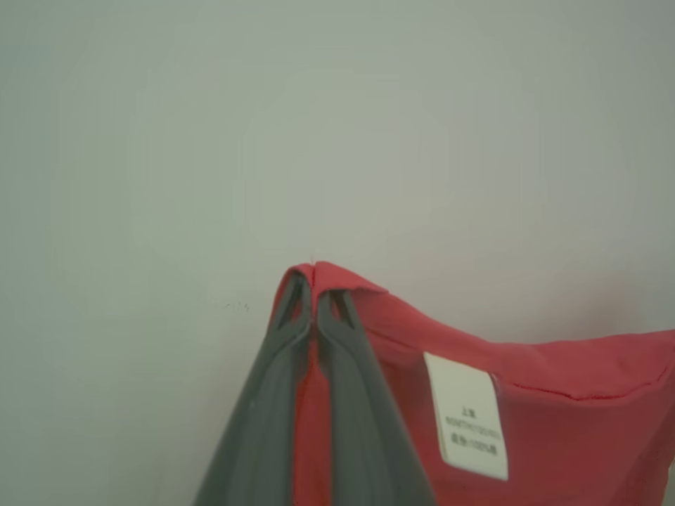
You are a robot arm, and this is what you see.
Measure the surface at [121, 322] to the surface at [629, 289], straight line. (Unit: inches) Best guess: 16.4 in.
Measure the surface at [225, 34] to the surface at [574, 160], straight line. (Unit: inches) Best guess: 11.2 in.
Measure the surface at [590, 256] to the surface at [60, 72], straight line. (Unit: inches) Best guess: 16.2 in.
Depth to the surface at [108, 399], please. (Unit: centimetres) 17.2 cm or so.
